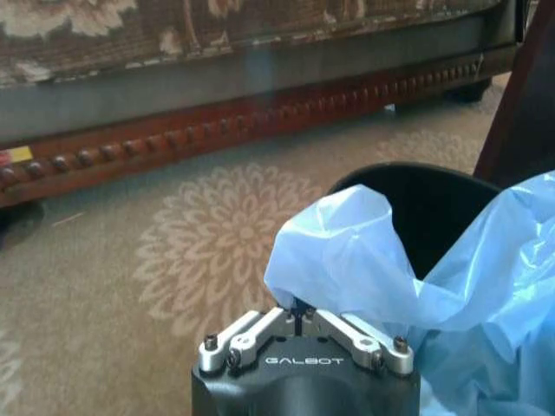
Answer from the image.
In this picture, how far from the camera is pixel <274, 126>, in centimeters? About 71.0 cm.
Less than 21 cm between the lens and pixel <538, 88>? No.
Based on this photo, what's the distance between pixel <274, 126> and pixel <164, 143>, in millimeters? About 261 mm.
